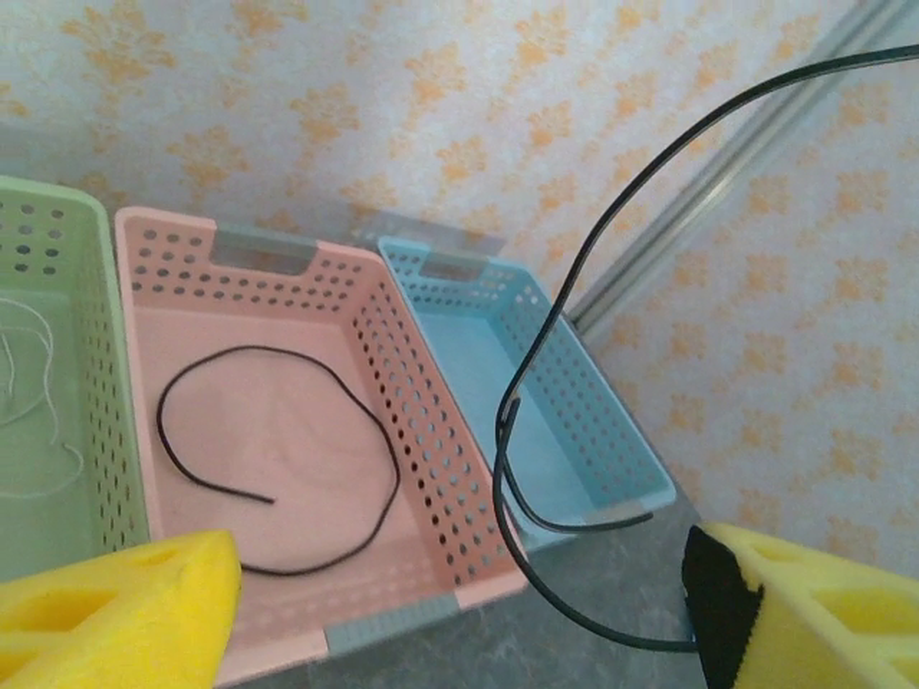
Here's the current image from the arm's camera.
Input: Suppose the pink basket at pixel x=260, y=422 gets nudged to the left in the picture; would it end up more centred?
Options: yes | no
Output: no
Input: If one sentence says the green basket at pixel x=55, y=243 is not left of centre and another says the green basket at pixel x=55, y=243 is not right of centre, which sentence is wrong, the first or the second?
Options: the second | the first
Output: the first
Input: Scanning this image right to left, as in Arabic, would you reach the pink basket at pixel x=260, y=422 before or after the centre?
Options: before | after
Output: after
